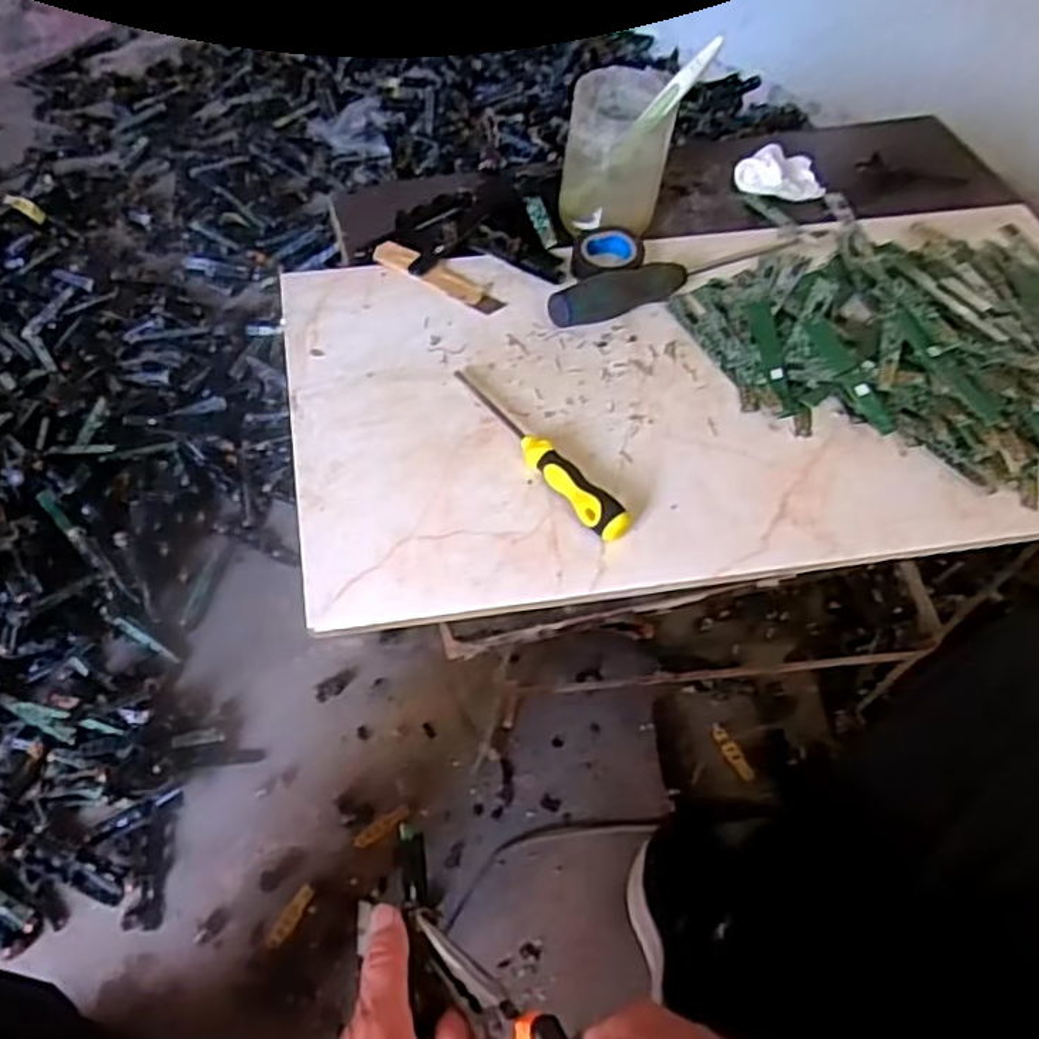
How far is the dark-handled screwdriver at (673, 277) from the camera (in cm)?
62.0
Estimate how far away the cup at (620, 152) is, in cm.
64.0
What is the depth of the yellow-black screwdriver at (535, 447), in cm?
53.0
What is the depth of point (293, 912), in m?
0.809
